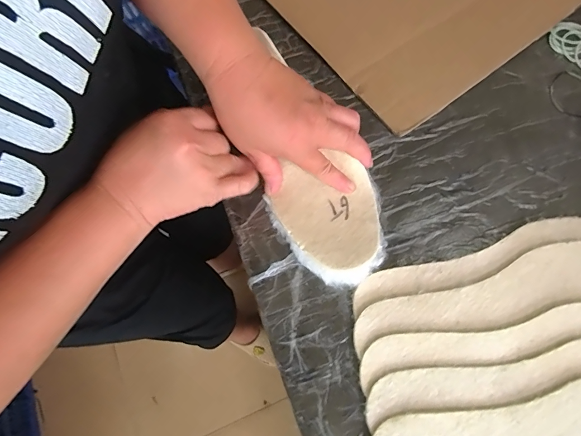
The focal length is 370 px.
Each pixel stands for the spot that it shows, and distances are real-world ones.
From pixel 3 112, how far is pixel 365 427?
0.32 m

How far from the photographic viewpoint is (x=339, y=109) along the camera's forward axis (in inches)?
13.03

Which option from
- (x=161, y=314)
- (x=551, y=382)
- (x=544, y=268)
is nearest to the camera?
(x=551, y=382)

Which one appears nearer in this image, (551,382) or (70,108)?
(70,108)

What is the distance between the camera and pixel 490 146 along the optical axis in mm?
381

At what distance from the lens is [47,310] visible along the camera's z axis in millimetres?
281

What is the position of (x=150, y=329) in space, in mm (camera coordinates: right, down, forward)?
(-205, 169, 592)

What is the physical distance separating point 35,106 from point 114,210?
98mm

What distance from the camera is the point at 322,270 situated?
0.33m

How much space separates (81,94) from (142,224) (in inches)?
4.16

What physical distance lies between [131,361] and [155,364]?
0.222 ft

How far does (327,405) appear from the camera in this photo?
0.31m

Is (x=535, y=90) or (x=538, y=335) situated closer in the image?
(x=538, y=335)

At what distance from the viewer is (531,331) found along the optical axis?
293mm

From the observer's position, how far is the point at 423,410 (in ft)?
0.94

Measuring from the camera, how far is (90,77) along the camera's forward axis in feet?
0.81

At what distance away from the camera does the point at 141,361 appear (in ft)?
3.66

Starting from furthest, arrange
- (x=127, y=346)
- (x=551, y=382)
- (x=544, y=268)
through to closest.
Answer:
(x=127, y=346), (x=544, y=268), (x=551, y=382)

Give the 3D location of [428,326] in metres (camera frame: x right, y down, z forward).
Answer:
(0.123, 0.096, 0.310)

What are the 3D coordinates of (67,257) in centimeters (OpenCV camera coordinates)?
(-15.6, 2.9, 29.2)

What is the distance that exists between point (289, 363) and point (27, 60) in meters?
0.27

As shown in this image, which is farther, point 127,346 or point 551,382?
point 127,346

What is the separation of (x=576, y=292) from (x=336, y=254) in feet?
0.73
